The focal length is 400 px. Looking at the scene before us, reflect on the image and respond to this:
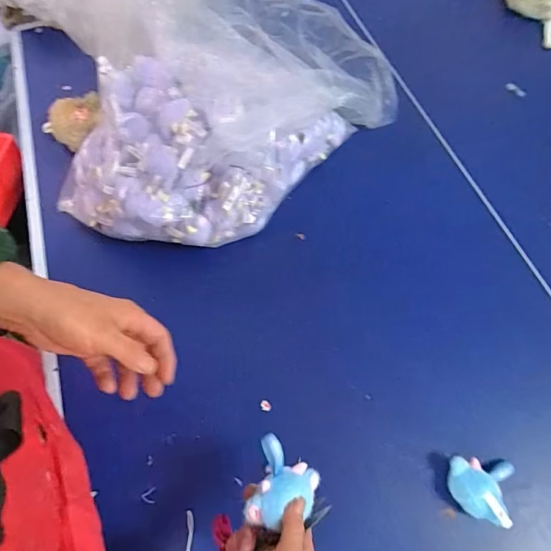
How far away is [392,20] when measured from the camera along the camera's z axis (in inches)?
36.04

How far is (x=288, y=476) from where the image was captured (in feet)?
1.306

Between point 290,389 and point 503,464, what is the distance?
0.282 meters

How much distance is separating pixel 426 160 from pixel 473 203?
0.107 metres

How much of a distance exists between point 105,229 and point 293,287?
0.313 metres

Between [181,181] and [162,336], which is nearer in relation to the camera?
[162,336]

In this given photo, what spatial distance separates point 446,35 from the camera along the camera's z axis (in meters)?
0.890

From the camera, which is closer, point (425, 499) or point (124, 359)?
point (124, 359)

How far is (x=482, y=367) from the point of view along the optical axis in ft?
1.996

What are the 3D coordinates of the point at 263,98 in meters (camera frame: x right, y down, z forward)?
(-0.018, -0.266, 0.584)

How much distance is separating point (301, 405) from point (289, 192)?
1.119 ft

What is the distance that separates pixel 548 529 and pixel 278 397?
0.359m

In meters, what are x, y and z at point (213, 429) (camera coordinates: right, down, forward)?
(-0.086, 0.210, 0.554)

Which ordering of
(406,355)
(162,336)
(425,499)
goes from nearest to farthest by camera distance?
1. (162,336)
2. (425,499)
3. (406,355)

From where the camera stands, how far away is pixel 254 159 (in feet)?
1.758

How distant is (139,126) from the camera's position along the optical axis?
618 millimetres

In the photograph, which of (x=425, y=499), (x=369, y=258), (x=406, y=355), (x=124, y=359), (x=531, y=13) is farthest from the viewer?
(x=531, y=13)

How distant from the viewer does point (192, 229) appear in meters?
0.576

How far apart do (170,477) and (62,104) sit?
677mm

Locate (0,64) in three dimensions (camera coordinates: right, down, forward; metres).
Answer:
(-0.684, -0.525, 0.939)

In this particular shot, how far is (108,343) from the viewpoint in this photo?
0.310 m

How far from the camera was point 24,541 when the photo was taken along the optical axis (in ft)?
0.795

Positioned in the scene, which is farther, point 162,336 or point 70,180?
point 70,180
